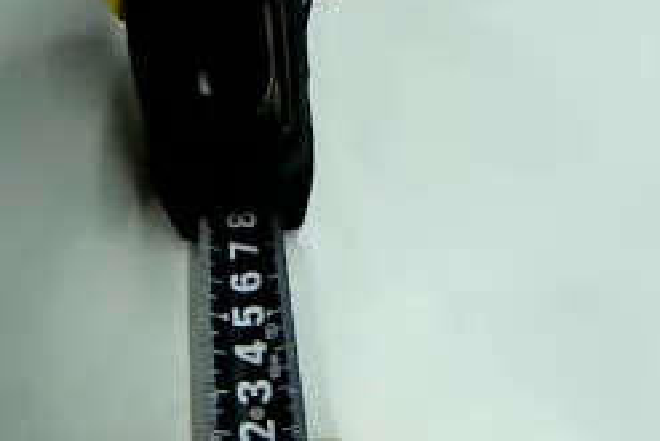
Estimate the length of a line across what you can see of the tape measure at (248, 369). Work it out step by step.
Real size ~ 2.3 cm
Edge pixels: (200, 370), (299, 368)
Apparent size = sqrt((299 - 200)**2 + (370 - 368)**2) = 99 px
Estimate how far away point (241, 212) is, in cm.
15.3
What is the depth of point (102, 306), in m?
0.155
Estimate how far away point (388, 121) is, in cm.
19.5
